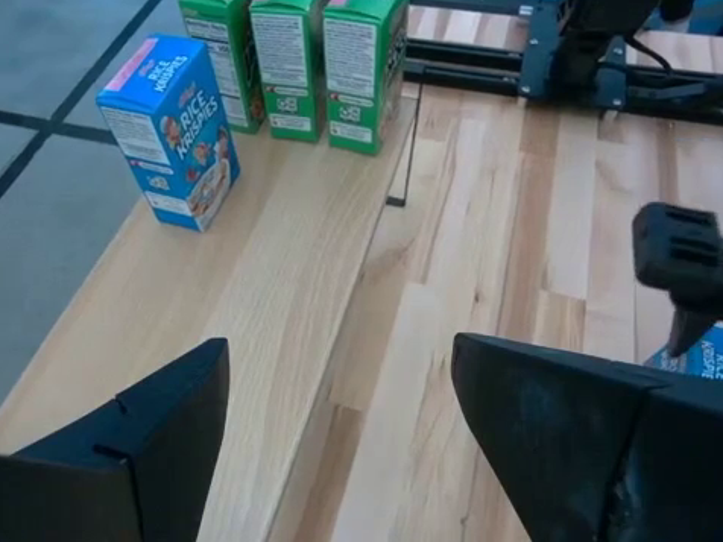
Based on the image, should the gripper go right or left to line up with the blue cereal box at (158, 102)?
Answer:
left
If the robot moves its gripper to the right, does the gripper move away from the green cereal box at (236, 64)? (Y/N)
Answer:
Y
